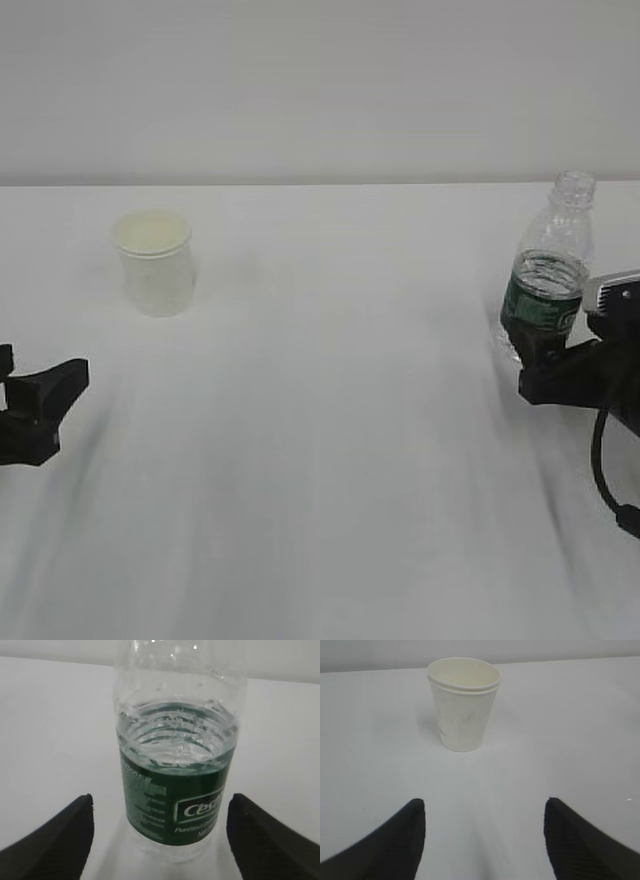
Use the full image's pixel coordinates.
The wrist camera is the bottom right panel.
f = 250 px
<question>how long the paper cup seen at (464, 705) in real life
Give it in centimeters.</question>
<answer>10.5 centimeters.</answer>
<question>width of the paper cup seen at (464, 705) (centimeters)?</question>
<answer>6.4 centimeters.</answer>
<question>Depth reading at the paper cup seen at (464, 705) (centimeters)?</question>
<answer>24.4 centimeters.</answer>
